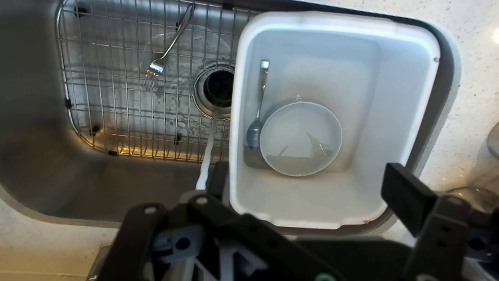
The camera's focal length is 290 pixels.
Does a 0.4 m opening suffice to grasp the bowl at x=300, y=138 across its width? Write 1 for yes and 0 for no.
1
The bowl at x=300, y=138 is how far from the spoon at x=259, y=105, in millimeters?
114 mm.
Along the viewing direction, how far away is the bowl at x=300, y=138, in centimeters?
62.9 cm.
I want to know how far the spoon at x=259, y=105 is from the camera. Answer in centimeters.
62.1 cm.
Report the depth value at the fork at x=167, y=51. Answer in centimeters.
58.5 cm.
